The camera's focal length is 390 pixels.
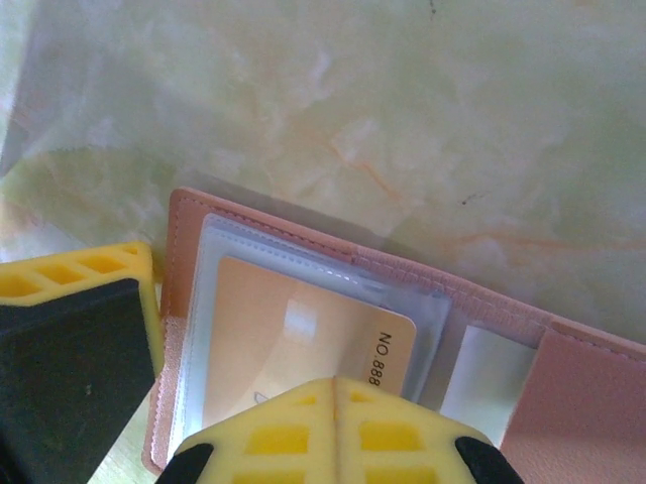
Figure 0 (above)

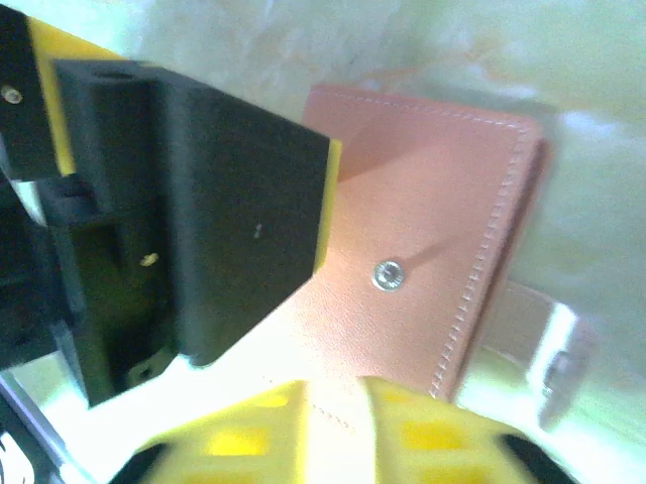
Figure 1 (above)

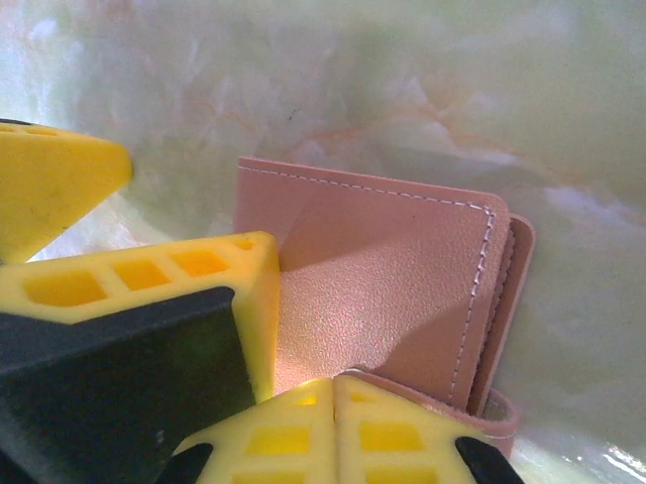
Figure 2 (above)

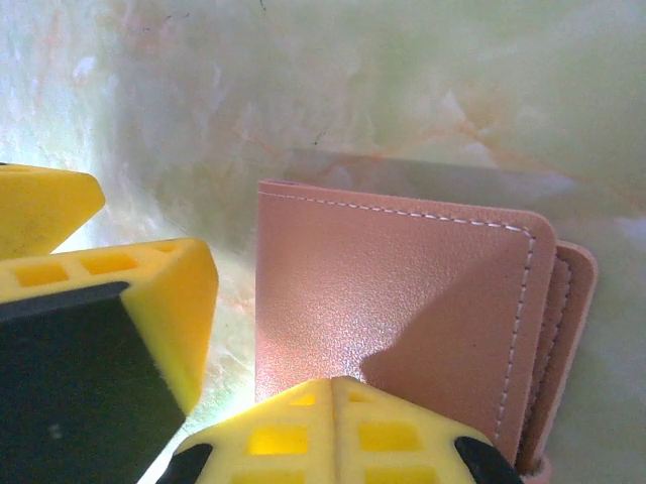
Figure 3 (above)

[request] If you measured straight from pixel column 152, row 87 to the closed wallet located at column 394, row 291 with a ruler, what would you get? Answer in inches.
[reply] 5.1 inches
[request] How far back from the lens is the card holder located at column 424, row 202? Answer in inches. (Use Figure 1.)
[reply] 4.7 inches
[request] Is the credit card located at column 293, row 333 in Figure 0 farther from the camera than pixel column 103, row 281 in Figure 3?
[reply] Yep
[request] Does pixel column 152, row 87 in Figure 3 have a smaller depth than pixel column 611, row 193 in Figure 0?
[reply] Nope
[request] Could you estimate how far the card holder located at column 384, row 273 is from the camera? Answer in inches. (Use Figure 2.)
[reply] 3.6 inches
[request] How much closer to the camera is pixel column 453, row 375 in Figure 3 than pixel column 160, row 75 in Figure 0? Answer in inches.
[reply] 1.4 inches
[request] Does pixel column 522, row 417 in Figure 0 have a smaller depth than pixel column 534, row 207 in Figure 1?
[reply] Yep
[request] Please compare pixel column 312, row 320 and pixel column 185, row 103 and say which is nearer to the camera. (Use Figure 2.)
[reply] Pixel column 312, row 320
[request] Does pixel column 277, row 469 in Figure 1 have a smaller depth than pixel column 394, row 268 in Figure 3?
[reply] Yep
